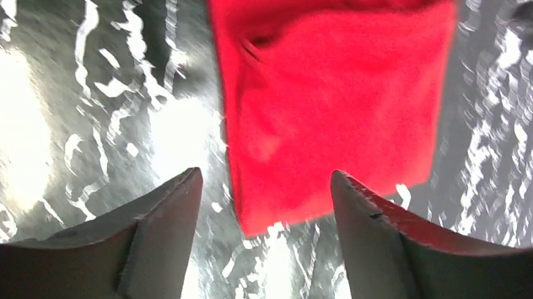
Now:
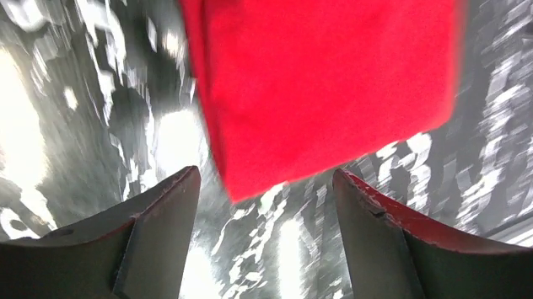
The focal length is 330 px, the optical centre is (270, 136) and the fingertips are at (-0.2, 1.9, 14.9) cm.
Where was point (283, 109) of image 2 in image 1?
[294, 163]
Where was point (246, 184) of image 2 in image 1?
[258, 221]
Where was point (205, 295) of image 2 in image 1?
out of view
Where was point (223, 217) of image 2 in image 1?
[236, 247]
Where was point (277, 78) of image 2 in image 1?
[291, 139]
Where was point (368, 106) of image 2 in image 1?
[363, 162]
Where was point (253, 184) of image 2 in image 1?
[264, 221]
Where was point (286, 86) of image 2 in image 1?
[298, 145]
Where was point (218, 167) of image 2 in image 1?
[236, 206]
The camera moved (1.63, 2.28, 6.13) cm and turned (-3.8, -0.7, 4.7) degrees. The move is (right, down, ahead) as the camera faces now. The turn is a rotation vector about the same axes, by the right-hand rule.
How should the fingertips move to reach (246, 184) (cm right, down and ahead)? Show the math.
Match in image 1: (258, 221)
Lens distortion: small
With the camera's turn undone = (258, 221) rotated by (3.8, 0.7, -4.7) degrees = (268, 199)
Parallax in x = 268 - 246 = 22 px
Pixels from centre = 268 - 270 = -2 px
Depth = (focal length * move right - pixels from centre * move ahead) / parallax = (330 * 1.63 - (-2) * 6.13) / 22 = (537.9 - (-12.26)) / 22 = 550.16 / 22 = 25.0 cm
Right of the camera = (x - centre x) * depth / focal length = (246 - 270) * 25.0 / 330 = -1.8 cm
Down from the camera = (y - centre y) * depth / focal length = (184 - 136) * 25.0 / 330 = 3.6 cm
Offset = (right, down, depth) - fingertips = (-1.8, 3.6, 25.0) - (-0.2, 1.9, 14.9) = (-1.6, 1.7, 10.1) cm
Between the fingers? no
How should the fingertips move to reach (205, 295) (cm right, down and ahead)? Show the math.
Match in image 1: out of view, so can't triangulate
Estimated depth ~ 28.2 cm
Right of the camera = (x - centre x) * depth / focal length = (205 - 270) * 28.2 / 330 = -5.6 cm
Down from the camera = (y - centre y) * depth / focal length = (295 - 136) * 28.2 / 330 = 13.6 cm
Offset = (right, down, depth) - fingertips = (-5.6, 13.6, 28.2) - (-0.2, 1.9, 14.9) = (-5.4, 11.7, 13.3) cm
Between the fingers? no
